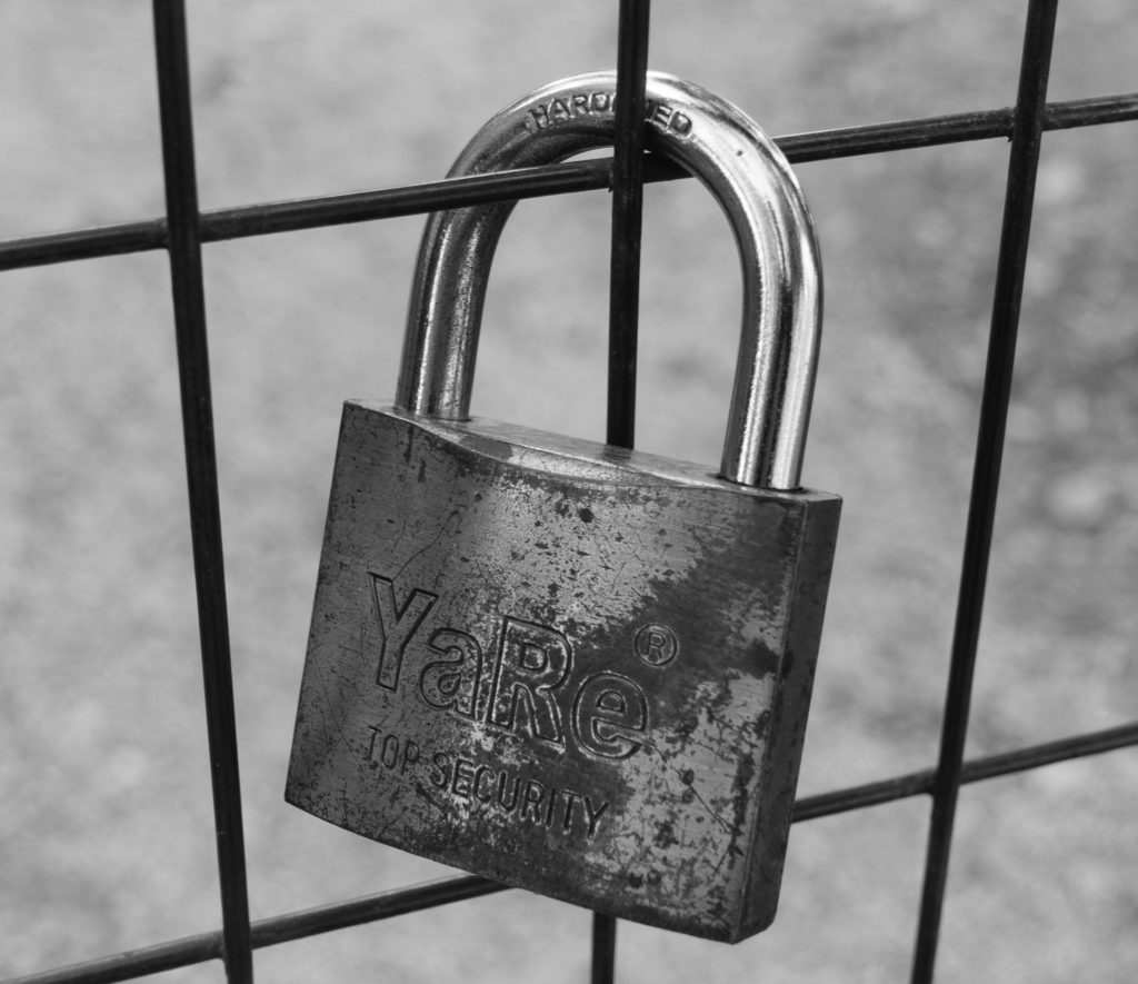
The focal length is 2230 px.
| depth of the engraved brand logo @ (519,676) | 22.0 cm |
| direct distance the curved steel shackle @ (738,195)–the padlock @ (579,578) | 4.0 cm |
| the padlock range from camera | 21.8 cm |
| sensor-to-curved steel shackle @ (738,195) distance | 21.3 cm |
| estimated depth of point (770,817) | 21.5 cm |
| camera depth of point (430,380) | 22.8 cm |
